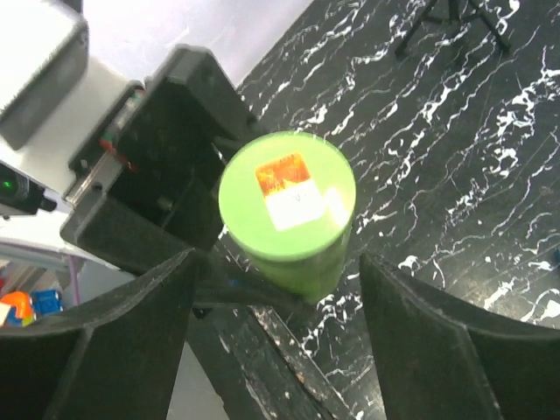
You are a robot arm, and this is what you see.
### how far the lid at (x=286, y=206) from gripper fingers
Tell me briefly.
Looks like 38 mm.

